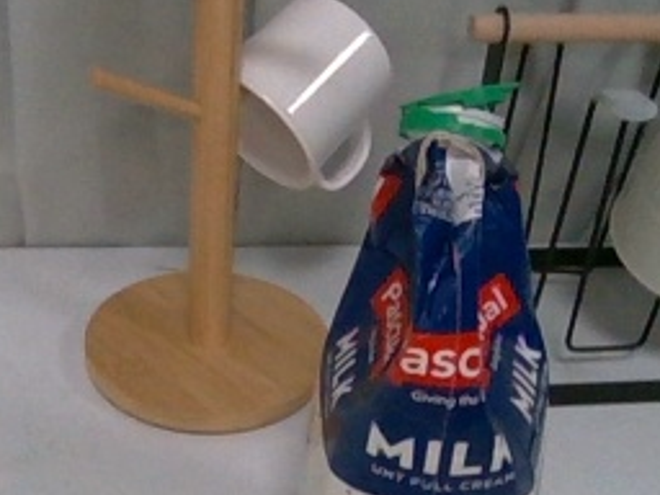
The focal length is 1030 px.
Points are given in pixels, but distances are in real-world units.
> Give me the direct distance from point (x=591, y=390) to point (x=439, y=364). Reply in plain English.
Close to 28.4 cm.
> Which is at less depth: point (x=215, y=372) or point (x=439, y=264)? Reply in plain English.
Closer: point (x=439, y=264)
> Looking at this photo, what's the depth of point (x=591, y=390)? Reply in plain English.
The depth is 53.7 cm.
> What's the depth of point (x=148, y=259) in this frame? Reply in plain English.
It's about 61.0 cm away.
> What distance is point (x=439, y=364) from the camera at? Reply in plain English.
Point (x=439, y=364) sits about 27.4 cm away.
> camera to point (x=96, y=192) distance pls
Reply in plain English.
Maybe 58.2 cm.
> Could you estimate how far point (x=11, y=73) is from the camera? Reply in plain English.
51.7 cm.
